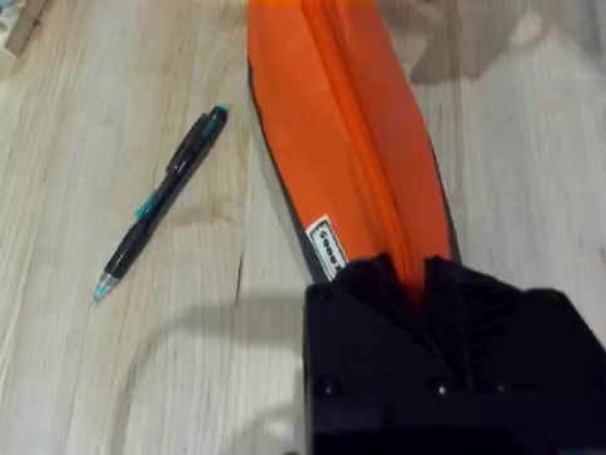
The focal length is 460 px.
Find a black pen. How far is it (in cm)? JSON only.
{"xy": [203, 133], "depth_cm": 30.0}
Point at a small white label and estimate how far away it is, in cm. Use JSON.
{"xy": [330, 252], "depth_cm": 22.2}
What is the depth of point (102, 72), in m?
0.330
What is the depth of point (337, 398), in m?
0.102
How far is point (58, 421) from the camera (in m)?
0.266
